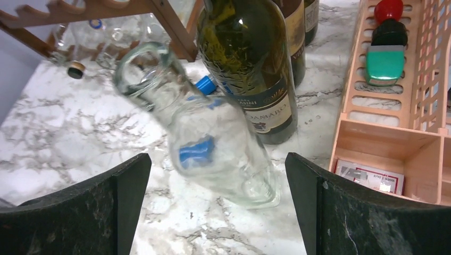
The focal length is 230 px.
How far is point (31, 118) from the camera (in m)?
0.546
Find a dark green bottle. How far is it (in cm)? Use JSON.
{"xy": [241, 31], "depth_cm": 16.1}
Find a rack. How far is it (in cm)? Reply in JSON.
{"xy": [25, 19], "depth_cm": 45.2}
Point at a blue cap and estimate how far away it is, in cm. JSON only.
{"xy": [206, 85], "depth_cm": 38.4}
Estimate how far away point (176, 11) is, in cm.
45.4
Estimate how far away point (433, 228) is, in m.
0.048
